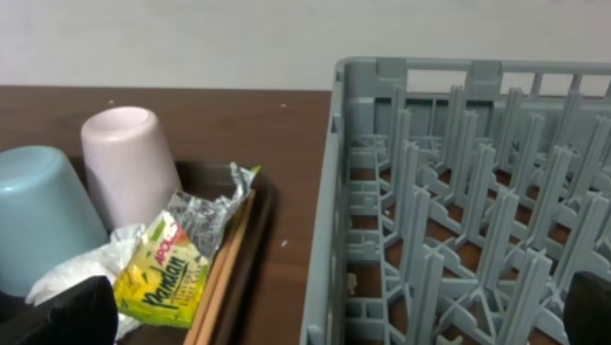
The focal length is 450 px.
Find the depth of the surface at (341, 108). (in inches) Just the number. 13.4
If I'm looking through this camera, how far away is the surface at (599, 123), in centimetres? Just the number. 33.1
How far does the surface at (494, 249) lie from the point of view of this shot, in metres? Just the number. 0.281
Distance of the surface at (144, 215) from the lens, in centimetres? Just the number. 36.1
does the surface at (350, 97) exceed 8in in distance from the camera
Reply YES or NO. YES
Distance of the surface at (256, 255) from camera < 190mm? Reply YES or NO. NO
